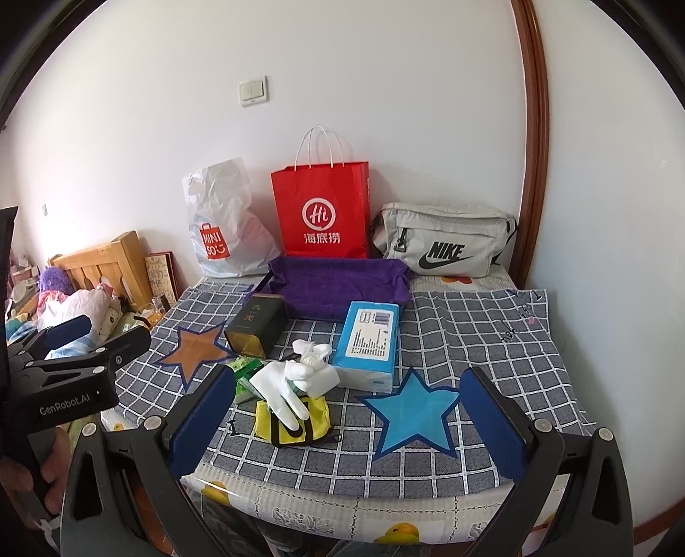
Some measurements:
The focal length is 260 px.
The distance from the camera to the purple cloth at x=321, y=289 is 0.633 m.
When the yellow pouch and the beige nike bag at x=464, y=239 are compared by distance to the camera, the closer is the yellow pouch.
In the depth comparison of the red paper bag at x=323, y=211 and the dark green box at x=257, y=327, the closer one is the dark green box.
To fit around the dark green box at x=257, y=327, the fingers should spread 0.089 m.
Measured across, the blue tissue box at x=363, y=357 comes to 0.090 m.
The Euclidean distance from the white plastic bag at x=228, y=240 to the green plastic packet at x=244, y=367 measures 0.361 m.
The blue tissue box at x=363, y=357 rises 0.057 m from the table.
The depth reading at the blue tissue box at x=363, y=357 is 0.379 m.
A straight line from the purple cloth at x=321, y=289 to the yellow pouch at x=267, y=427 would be 0.372 m long.
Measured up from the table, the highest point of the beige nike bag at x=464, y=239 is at 0.160 m.
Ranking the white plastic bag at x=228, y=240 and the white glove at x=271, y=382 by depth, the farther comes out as the white plastic bag.
